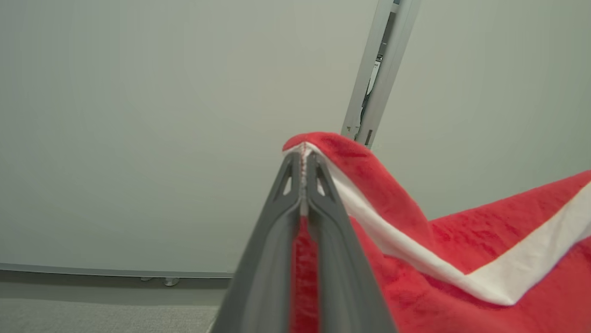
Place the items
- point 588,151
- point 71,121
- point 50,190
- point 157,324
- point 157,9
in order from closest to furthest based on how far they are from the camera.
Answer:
1. point 157,324
2. point 157,9
3. point 71,121
4. point 50,190
5. point 588,151

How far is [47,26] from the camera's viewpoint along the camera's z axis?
0.401 meters

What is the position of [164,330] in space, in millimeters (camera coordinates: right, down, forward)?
(-129, 161, 262)

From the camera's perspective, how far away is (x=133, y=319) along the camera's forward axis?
10.36 inches

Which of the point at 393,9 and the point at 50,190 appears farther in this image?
the point at 50,190

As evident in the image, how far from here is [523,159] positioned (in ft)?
2.275

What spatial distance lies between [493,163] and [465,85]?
24.9 centimetres

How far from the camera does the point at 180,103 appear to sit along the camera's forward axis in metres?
0.495

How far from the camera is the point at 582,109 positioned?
2.138 ft

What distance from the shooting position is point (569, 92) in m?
0.624

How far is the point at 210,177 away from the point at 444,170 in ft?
1.893

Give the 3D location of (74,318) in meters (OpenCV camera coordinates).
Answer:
(-0.212, 0.146, 0.249)

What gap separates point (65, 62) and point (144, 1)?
17.9cm

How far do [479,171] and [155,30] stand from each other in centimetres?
81.4

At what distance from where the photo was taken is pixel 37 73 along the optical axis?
0.429 metres

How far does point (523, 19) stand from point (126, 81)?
827mm

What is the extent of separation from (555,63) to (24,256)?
132.6 cm

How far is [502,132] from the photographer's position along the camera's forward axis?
2.117ft

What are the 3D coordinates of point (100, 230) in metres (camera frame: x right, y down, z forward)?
(-0.437, 0.143, 0.584)

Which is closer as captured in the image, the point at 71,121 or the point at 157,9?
the point at 157,9

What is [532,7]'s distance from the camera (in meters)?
0.521

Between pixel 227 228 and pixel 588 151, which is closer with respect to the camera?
pixel 227 228

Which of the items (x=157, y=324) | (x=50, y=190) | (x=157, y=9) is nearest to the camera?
(x=157, y=324)
